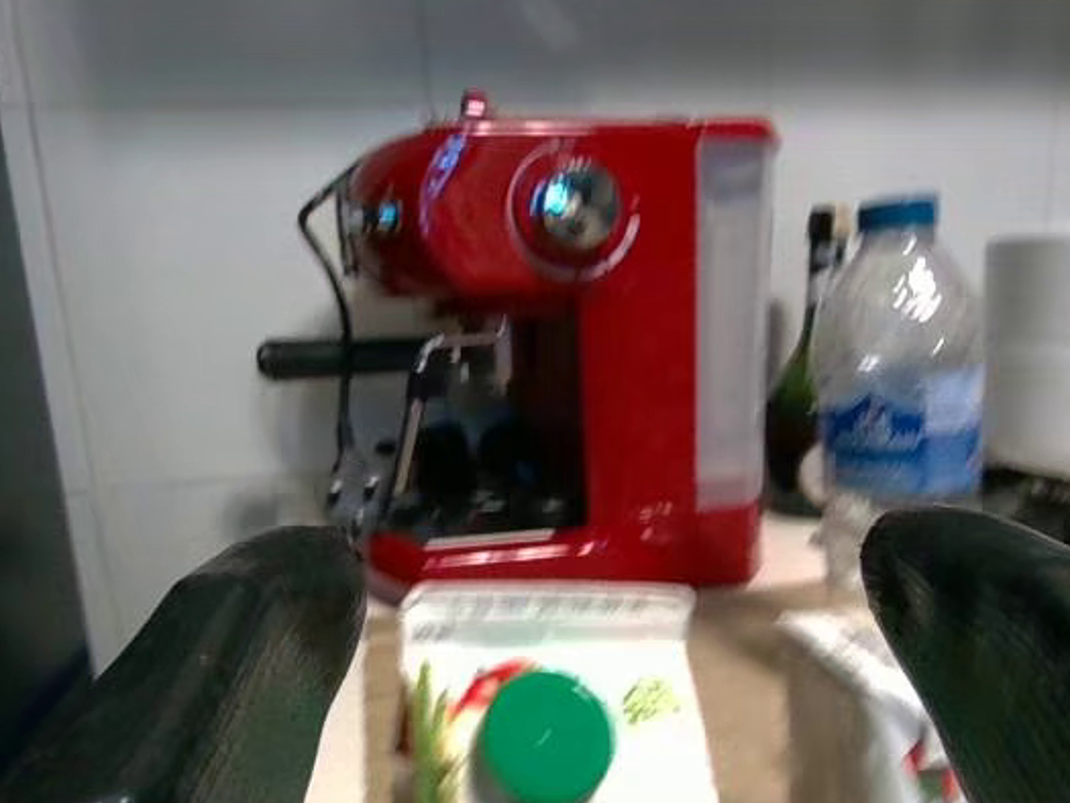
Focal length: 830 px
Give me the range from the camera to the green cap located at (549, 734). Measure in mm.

about 179 millimetres

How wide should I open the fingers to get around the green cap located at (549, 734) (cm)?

about 2.9 centimetres

